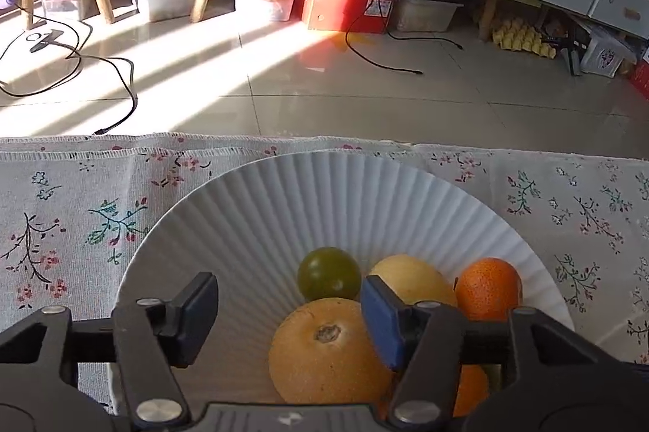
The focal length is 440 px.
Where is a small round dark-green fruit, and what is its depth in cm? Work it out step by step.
Position in the image: (328, 272)
Edge pixels: (297, 275), (361, 272)
Size in the image = sqrt((361 - 297)^2 + (275 - 272)^2) = 64 px
Actual size ≈ 2.8 cm
Distance = focal length * actual size / size in the image = 440 * 2.8 / 64 = 19.2 cm
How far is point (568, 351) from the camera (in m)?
0.073
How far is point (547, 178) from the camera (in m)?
0.320
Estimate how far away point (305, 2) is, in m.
1.072
